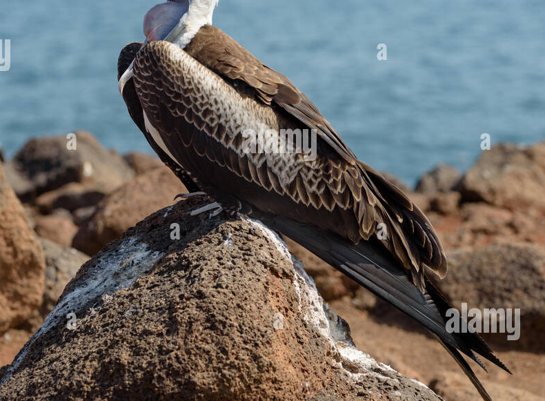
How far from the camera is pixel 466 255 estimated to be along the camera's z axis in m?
12.4

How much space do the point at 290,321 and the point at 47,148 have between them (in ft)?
39.6

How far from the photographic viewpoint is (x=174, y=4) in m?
7.66

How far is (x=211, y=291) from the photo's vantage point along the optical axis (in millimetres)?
6101

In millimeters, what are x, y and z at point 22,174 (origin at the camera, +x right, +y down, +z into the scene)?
(-4297, -439, 17555)

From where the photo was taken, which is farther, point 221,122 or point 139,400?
point 221,122

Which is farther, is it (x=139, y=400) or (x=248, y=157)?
(x=248, y=157)

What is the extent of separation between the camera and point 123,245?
7.29m

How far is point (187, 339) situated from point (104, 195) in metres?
10.4

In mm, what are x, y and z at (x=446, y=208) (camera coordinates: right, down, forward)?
(2857, 125, 16787)

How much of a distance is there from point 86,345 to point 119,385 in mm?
451

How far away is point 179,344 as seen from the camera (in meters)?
5.93

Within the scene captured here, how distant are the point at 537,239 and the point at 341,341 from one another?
9310 mm

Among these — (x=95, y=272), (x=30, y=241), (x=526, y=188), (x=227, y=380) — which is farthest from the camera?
(x=526, y=188)

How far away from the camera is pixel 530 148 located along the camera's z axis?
18451mm

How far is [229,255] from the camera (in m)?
6.41

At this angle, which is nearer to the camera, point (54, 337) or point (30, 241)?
point (54, 337)

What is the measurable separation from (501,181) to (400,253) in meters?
10.4

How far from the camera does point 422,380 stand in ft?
35.6

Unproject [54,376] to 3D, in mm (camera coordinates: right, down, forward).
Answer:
(-1310, 1055, 6159)

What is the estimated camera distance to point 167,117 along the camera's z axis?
7.21 m

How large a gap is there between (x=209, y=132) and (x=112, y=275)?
1.19 m

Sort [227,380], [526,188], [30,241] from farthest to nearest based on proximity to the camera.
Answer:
[526,188]
[30,241]
[227,380]
